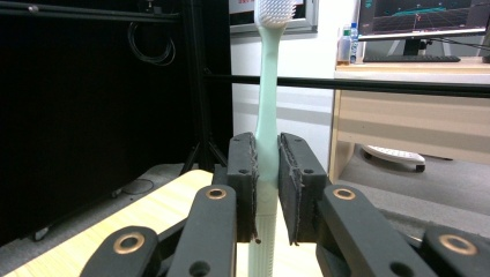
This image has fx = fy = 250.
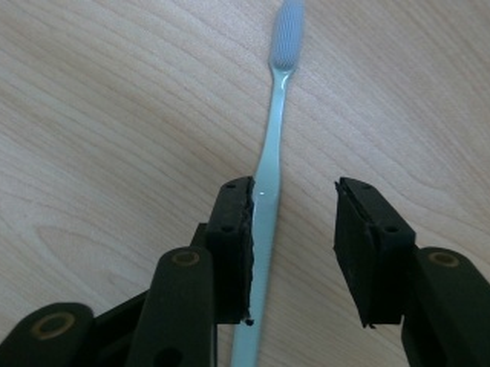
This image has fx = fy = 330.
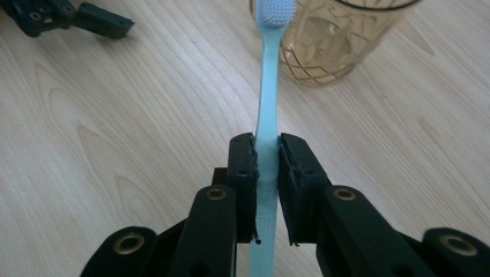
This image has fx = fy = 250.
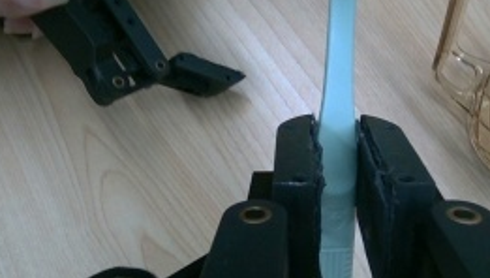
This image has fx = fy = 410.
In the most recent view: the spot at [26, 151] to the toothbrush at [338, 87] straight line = 0.2 meters
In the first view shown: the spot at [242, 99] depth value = 1.7 meters
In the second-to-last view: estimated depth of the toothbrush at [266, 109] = 0.1 meters
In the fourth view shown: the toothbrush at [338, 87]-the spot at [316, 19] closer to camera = the toothbrush at [338, 87]
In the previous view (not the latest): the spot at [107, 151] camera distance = 0.2 meters
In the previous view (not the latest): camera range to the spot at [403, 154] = 0.2 meters
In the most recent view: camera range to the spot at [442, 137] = 0.2 meters
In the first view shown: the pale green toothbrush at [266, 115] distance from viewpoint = 0.1 meters
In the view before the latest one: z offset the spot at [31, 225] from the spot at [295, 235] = 0.1 meters
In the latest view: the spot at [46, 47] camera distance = 0.3 meters
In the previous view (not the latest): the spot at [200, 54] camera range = 0.2 meters
